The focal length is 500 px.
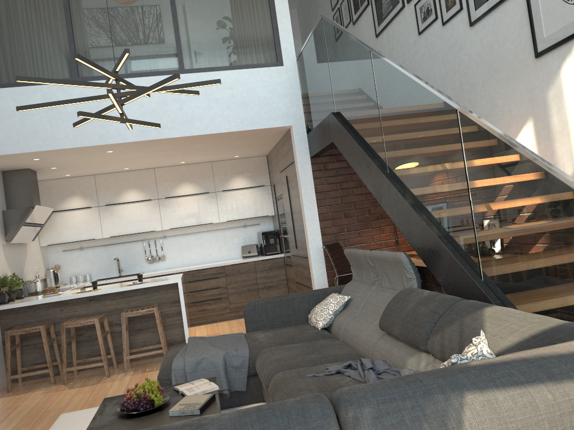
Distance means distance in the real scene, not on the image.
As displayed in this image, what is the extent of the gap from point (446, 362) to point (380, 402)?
18.8 inches

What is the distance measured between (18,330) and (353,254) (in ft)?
11.3

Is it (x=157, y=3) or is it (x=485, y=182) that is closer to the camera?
(x=485, y=182)

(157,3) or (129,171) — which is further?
(129,171)

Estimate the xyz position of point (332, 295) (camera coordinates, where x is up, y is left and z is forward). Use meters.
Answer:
(-0.67, -0.38, 4.14)

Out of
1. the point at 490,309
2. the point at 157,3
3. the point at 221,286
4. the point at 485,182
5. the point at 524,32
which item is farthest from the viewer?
the point at 221,286

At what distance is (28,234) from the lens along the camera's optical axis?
20.5 ft

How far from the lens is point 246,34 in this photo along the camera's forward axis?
575 cm

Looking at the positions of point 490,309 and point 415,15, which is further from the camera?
point 415,15

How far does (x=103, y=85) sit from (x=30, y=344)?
12.1 feet

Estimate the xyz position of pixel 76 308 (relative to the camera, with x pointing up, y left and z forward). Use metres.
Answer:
(-1.02, 2.30, 5.44)

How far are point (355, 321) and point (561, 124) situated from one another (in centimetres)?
203

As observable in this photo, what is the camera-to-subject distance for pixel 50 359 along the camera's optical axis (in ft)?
16.5

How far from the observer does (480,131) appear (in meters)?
2.49

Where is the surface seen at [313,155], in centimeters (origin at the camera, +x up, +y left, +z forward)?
(67, -30, 566)

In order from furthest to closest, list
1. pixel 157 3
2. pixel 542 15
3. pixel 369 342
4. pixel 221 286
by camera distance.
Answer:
1. pixel 221 286
2. pixel 157 3
3. pixel 542 15
4. pixel 369 342

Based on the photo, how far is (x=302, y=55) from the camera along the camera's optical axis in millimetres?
5666

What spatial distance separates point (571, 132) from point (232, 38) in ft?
12.3

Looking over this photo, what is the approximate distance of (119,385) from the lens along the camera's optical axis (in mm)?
4632

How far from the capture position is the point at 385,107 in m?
3.58

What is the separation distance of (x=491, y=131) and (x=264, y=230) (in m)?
5.86

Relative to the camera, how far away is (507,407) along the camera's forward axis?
138 centimetres

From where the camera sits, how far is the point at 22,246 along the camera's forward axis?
641 cm
